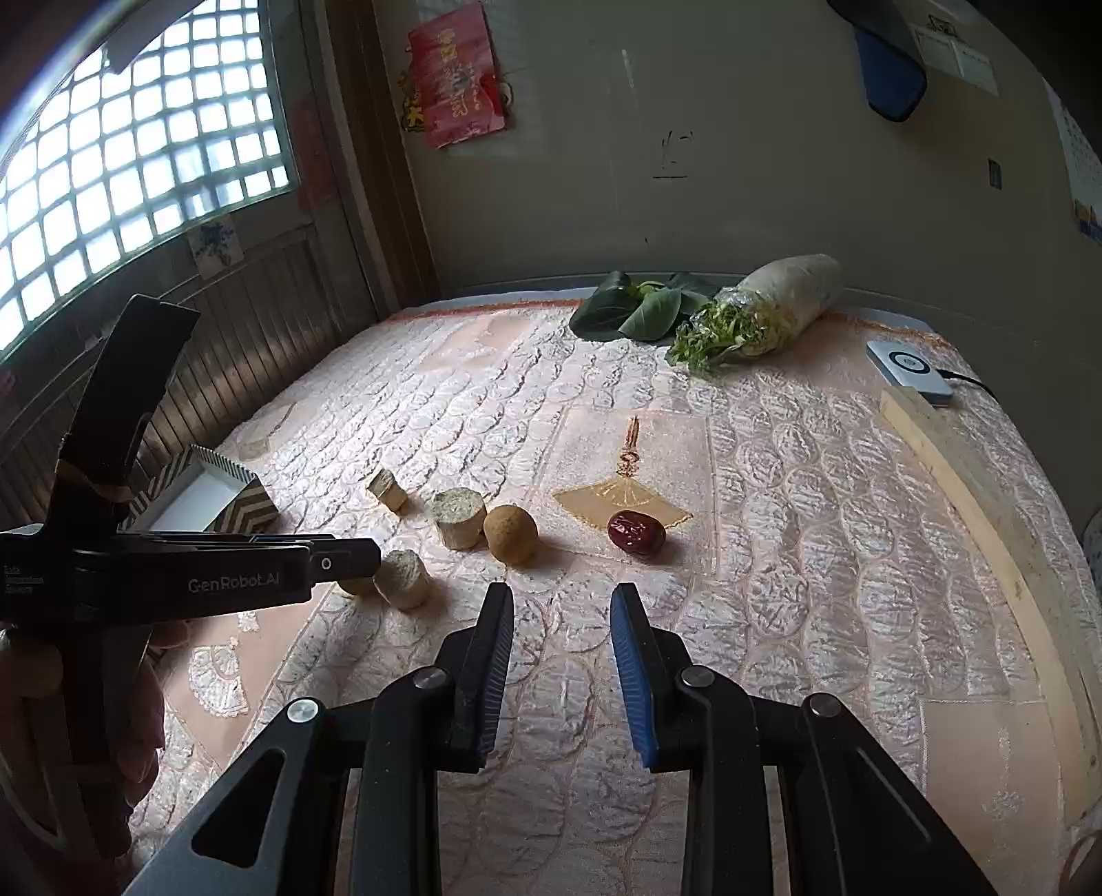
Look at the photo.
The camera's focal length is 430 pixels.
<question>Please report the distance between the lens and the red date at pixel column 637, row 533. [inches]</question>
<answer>around 7.4 in</answer>
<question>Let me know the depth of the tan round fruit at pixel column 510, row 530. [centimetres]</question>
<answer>around 19.7 cm</answer>
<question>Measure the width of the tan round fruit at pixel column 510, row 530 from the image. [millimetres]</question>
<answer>around 24 mm</answer>
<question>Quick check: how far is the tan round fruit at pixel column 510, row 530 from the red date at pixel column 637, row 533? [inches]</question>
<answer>around 2.3 in</answer>
